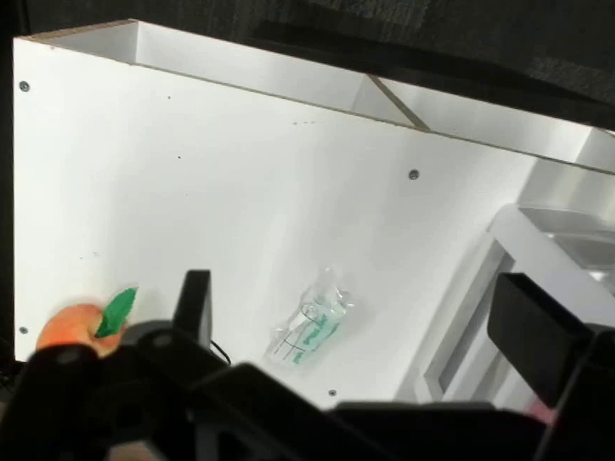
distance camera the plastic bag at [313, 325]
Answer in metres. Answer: That's 0.45 metres.
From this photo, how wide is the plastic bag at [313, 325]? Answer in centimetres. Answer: Around 4 centimetres, I'd say.
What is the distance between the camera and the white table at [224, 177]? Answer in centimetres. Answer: The white table at [224, 177] sits about 39 centimetres away.
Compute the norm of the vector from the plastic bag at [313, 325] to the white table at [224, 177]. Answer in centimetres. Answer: The distance is about 15 centimetres.
